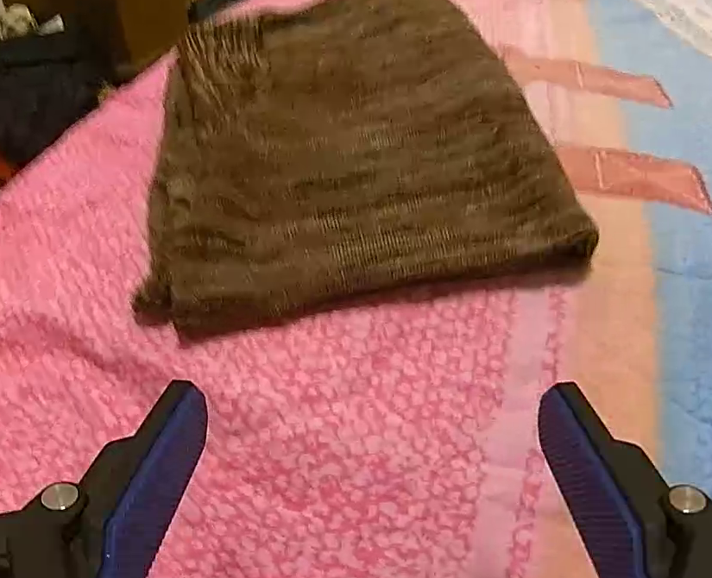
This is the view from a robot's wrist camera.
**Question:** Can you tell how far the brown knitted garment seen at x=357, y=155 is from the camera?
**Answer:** 0.248 meters

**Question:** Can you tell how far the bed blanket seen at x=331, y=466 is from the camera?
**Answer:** 0.180 meters

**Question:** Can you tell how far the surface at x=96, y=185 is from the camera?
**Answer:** 0.272 meters

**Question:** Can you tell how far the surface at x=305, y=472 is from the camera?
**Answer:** 0.178 meters

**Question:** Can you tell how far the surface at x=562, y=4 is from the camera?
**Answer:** 0.397 meters

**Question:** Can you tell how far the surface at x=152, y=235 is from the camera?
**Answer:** 0.226 meters

